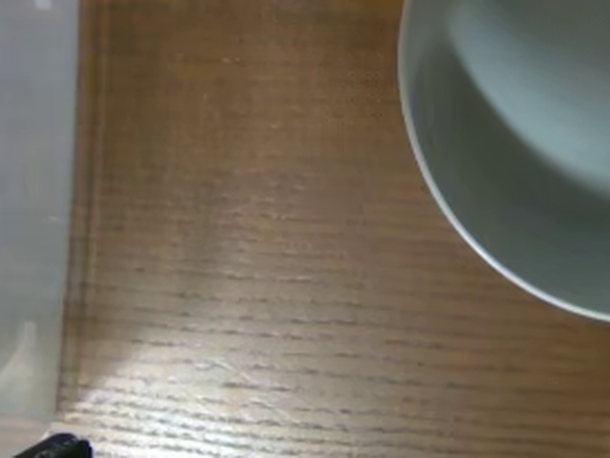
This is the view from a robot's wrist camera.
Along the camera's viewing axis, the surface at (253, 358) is 0.219m out.
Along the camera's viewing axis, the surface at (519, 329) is 0.210m out.
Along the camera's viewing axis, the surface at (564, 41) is 0.197m out.
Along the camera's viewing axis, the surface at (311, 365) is 0.218m out.
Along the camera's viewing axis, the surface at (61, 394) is 0.227m out.
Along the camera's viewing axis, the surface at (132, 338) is 0.222m out.
